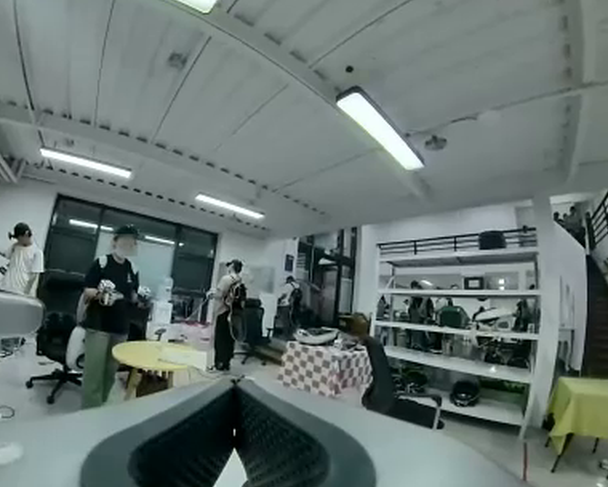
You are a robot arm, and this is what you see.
In terms of distance to the camera, between the spot at pixel (x=176, y=157) and the spot at pixel (x=383, y=92) the larger belongs to the spot at pixel (x=176, y=157).
In camera coordinates, the spot at pixel (x=380, y=76) has a depth of 1.84 metres.
Of the spot at pixel (x=212, y=132) and the spot at pixel (x=200, y=263), the one sitting further away is the spot at pixel (x=200, y=263).
